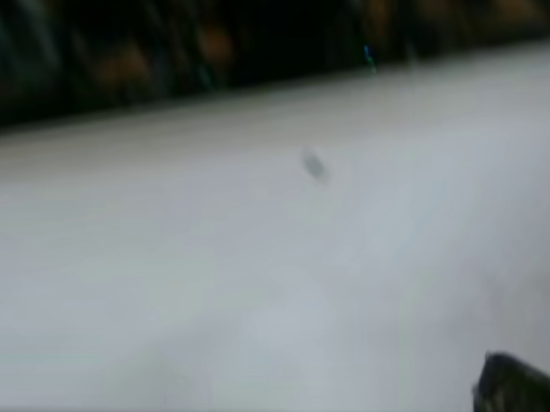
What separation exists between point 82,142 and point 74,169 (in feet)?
0.099

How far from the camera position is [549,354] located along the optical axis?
0.590 meters

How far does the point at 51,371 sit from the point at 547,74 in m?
0.650

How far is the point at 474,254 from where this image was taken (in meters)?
0.546

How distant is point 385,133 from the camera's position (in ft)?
1.638

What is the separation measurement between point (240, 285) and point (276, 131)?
0.179m

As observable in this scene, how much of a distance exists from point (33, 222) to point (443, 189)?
0.428 meters

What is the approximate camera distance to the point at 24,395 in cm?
73.5

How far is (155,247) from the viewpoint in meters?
0.589

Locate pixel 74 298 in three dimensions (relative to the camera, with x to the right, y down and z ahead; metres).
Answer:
(-0.239, 0.110, 0.639)

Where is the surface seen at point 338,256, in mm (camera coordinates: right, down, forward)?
(61, 49, 565)

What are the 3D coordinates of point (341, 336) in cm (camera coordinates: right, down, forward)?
(6.9, 13.9, 61.3)

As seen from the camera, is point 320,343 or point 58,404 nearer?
point 320,343

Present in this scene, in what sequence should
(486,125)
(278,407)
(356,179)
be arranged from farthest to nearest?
1. (278,407)
2. (356,179)
3. (486,125)

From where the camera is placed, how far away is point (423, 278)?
22.27 inches

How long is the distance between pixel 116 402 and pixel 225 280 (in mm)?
264

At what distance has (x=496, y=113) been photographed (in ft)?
1.578

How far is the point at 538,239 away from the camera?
1.741ft

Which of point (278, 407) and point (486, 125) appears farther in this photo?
point (278, 407)

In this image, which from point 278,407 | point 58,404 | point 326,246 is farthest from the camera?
point 58,404

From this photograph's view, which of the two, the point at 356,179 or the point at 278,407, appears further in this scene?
the point at 278,407

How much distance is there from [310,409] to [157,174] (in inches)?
13.30

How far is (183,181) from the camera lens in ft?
1.791
